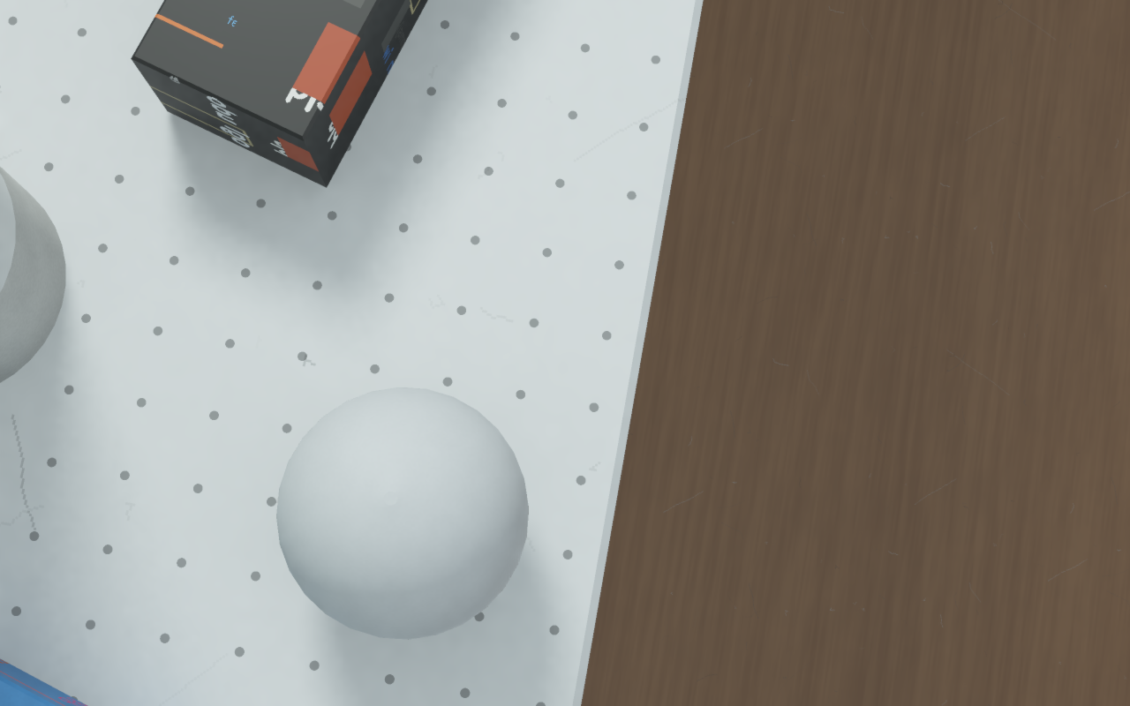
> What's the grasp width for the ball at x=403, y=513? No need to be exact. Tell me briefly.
Best guess: 5 centimeters.
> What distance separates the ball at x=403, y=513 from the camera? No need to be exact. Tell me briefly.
About 36 centimeters.
